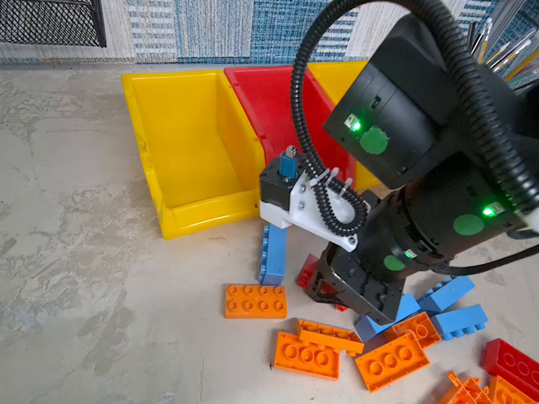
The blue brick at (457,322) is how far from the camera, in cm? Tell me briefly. The depth is 32.4 centimetres.
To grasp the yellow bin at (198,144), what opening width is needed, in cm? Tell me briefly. My estimate is 11.9 centimetres.
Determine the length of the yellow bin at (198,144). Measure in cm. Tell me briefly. Somewhere around 18.2 centimetres.
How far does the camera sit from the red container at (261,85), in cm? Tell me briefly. Roughly 41.1 centimetres.
